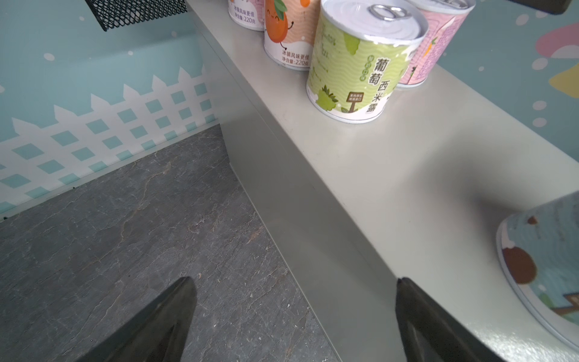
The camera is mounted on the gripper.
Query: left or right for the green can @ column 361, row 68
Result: Right.
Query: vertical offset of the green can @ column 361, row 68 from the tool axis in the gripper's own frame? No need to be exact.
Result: It's 9 centimetres up.
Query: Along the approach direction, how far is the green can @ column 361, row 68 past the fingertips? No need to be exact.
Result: Estimated 9 centimetres.
